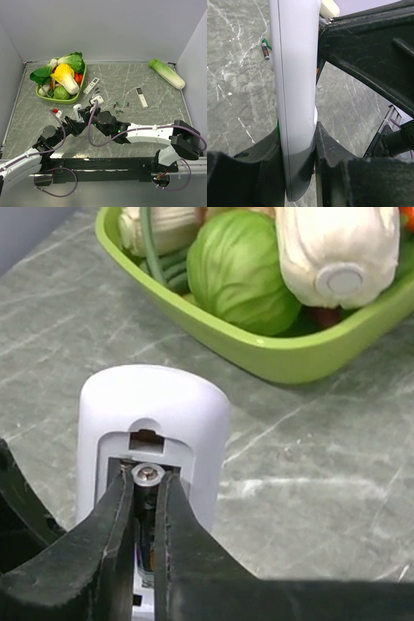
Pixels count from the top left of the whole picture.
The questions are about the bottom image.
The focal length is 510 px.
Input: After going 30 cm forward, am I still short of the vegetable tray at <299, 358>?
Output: no
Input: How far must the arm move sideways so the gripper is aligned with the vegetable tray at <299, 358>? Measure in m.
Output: About 0.092 m right.
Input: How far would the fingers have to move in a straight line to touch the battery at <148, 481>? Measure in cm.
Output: roughly 1.3 cm
